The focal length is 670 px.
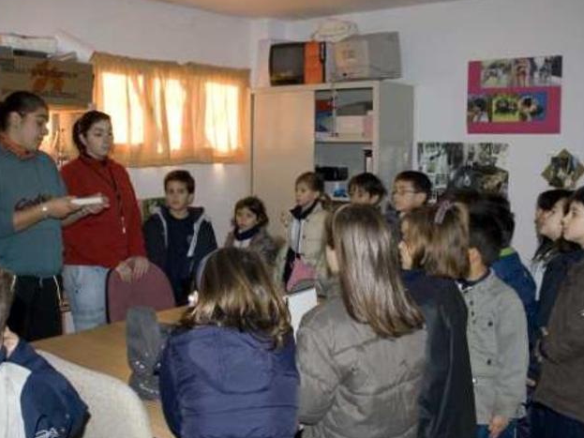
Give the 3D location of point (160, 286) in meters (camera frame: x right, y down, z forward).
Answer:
(-0.62, 0.32, 3.18)

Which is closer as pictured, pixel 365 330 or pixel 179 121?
pixel 365 330

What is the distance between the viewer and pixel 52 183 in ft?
9.68

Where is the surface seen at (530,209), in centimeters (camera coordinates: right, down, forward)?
(167, -7, 462)

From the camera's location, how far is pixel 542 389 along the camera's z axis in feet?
7.49

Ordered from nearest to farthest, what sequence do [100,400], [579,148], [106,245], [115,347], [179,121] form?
[100,400] → [115,347] → [106,245] → [579,148] → [179,121]

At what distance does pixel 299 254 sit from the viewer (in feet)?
14.7

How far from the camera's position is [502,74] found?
15.3ft

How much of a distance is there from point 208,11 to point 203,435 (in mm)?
4403

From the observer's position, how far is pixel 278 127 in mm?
5353

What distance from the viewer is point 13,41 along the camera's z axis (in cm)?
365

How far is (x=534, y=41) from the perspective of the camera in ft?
14.8

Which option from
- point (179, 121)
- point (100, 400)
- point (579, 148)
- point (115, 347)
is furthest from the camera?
point (179, 121)

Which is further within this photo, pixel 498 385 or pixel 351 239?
pixel 498 385

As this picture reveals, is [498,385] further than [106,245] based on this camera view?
No

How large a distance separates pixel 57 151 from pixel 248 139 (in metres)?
1.72

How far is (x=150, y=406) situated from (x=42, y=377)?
632mm

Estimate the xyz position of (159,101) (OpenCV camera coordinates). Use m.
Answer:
(-0.98, -0.87, 5.01)

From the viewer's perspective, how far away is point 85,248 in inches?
126

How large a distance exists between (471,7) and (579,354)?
3311mm

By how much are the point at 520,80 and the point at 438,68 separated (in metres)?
0.65

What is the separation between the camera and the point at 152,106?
4965 millimetres

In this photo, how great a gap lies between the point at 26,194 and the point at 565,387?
2217mm
